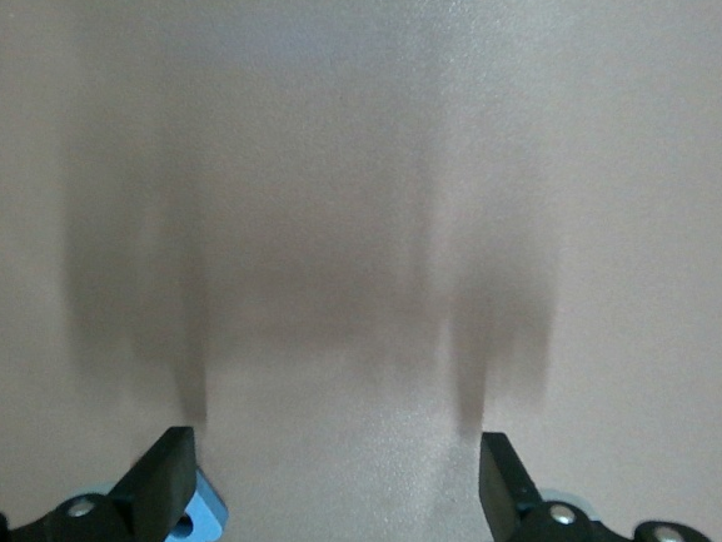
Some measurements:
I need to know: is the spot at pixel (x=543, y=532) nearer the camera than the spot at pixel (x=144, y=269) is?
Yep
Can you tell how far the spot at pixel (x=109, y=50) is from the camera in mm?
150
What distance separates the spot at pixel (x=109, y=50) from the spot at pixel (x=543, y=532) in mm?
176
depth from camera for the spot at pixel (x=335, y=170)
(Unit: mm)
155
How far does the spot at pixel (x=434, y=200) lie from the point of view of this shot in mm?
156
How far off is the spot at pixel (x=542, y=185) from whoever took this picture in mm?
155
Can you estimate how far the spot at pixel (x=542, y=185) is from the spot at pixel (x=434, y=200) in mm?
35
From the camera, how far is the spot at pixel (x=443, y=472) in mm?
168
